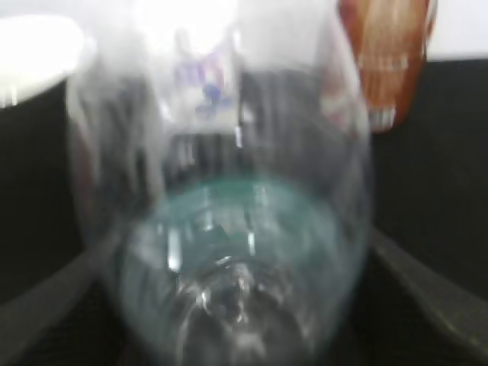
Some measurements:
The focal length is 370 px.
Judging by the wrist camera, the tool tip reaches alignment with the bottle near [389, 30] by moving up.
For the fingers to line up with the bottle near [389, 30], the hand should shift 7.7 centimeters right.
The axial distance from the jaws to the bottle near [389, 30] is 10.2 centimeters.
